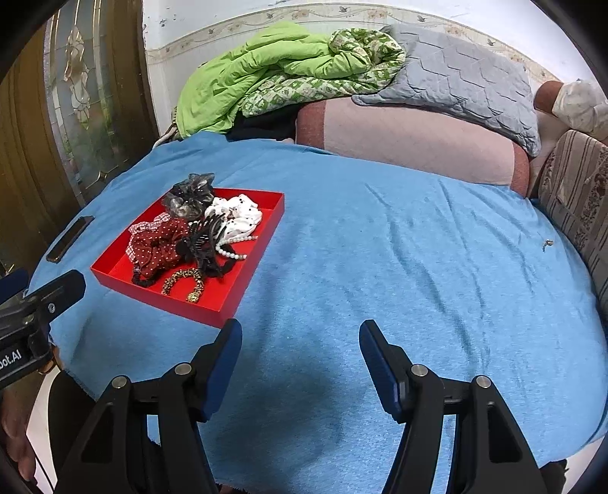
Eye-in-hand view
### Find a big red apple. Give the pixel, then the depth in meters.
I don't see a big red apple.

### What's the distance to the dark red dotted scrunchie at column 160, row 244 from the camera position?
Roughly 0.271 meters.

### How far are pixel column 485, row 215 and pixel column 235, row 182 from each other?
About 0.551 meters, straight-line.

### Find a shallow red tray. Give the pixel, then the depth in meters.
column 114, row 268, 0.277 meters

### Can you see a blue cloth? (yes/no)
Yes

